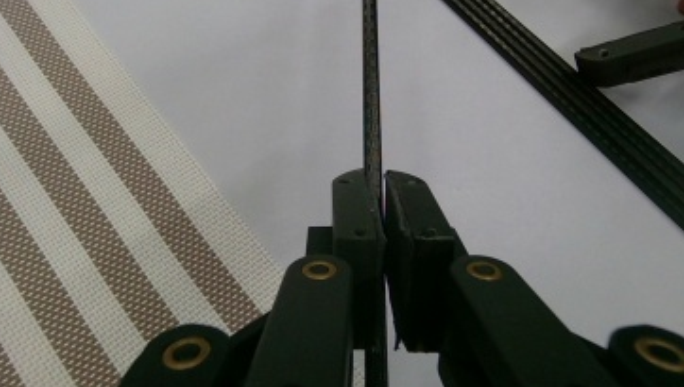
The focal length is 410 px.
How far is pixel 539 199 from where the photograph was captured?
170 mm

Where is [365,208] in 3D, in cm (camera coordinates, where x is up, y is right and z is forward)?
(-0.3, 0.5, 8.6)

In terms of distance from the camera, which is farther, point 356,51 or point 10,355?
point 356,51

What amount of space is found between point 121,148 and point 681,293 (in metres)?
0.227

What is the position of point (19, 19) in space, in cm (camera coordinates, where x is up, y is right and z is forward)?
(7.3, -13.5, 16.8)

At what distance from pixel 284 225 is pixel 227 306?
0.034 meters

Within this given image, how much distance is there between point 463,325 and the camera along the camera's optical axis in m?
0.065

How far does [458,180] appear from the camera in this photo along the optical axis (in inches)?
6.64

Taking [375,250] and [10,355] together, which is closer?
[375,250]

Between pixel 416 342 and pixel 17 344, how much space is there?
0.423 ft

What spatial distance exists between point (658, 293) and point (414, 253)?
0.479ft

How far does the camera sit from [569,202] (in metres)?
0.172

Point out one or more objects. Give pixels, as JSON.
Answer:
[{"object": "rod", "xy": [371, 70]}]

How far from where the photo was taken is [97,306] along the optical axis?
13.6cm

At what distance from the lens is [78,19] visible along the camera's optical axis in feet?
0.561

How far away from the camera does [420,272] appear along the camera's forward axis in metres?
0.075

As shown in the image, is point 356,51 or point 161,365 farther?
point 356,51

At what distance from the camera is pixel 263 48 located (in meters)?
0.178
